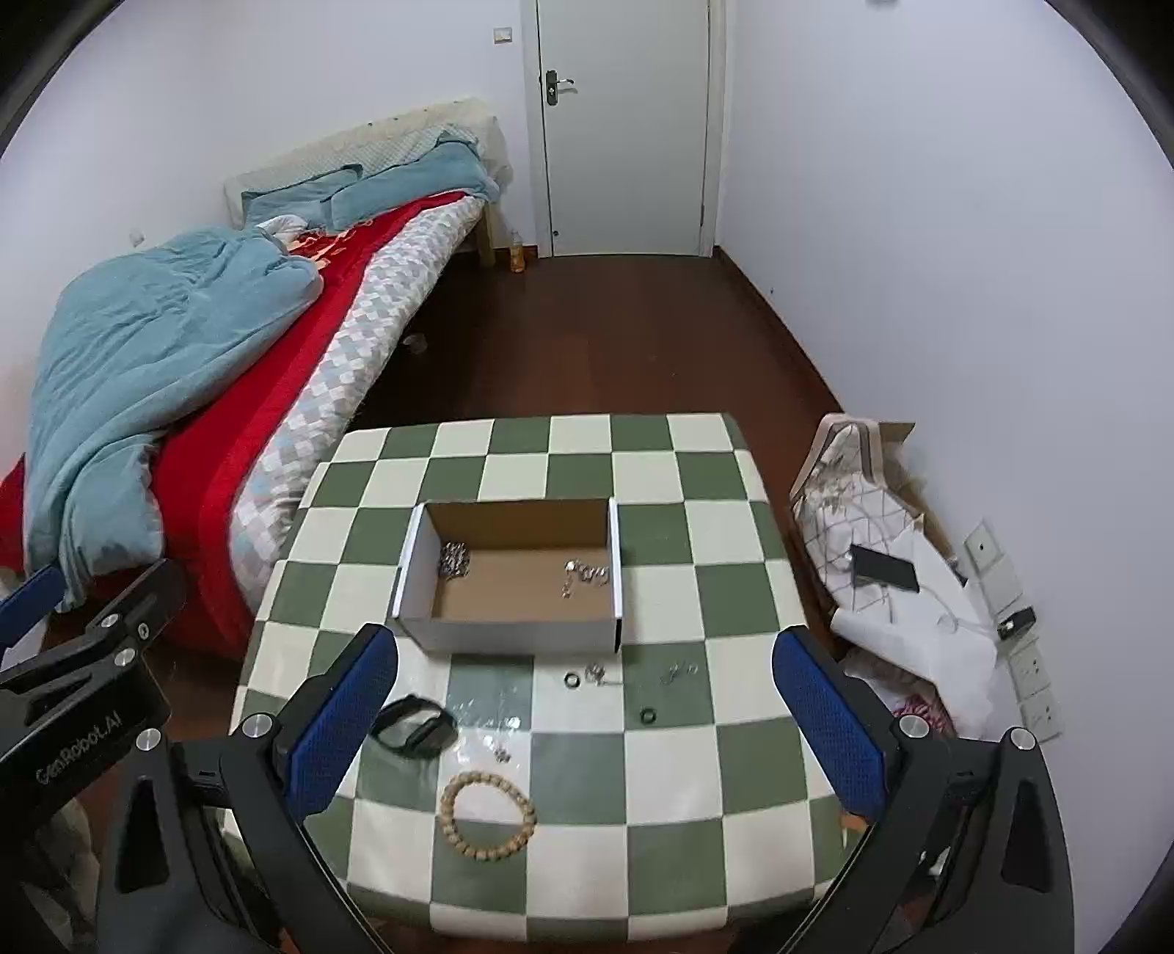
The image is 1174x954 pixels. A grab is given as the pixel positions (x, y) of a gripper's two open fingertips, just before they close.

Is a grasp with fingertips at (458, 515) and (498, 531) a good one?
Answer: No

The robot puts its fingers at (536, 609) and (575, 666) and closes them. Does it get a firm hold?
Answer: Yes

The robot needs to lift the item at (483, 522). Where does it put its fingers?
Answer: [[464, 660], [473, 614]]

